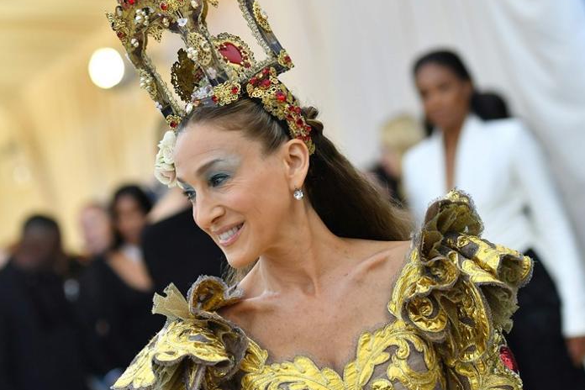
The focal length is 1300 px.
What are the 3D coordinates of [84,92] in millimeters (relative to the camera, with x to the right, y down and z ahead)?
(-1828, -905, 11392)

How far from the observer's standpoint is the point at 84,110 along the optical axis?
37.6 feet

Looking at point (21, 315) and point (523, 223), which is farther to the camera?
point (21, 315)

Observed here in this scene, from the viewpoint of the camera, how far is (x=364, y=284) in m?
2.50

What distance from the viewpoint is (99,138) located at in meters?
11.4

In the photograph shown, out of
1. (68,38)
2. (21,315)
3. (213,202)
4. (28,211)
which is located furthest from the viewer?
(28,211)

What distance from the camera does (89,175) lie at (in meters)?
11.7

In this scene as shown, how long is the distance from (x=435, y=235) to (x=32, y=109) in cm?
1051

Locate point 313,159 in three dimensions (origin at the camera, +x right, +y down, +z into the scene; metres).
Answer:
(0.04, -0.07, 2.64)

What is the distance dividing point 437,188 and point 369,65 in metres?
3.01

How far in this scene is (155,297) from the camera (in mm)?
2427

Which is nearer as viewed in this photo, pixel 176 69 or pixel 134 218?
pixel 176 69

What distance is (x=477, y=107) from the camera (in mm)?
4962

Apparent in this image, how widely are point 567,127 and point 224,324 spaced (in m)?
4.78

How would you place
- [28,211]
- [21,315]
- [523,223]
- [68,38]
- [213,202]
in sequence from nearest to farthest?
[213,202] < [523,223] < [21,315] < [68,38] < [28,211]

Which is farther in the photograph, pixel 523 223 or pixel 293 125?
pixel 523 223

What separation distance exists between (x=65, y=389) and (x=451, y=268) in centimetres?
431

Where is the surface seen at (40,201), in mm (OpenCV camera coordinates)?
(-2477, 62, 12729)

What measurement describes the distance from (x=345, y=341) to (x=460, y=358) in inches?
8.4

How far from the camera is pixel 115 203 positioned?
6.63 m

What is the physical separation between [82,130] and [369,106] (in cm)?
444

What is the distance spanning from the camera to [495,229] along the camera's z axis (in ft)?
15.0

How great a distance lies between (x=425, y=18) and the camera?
743 centimetres
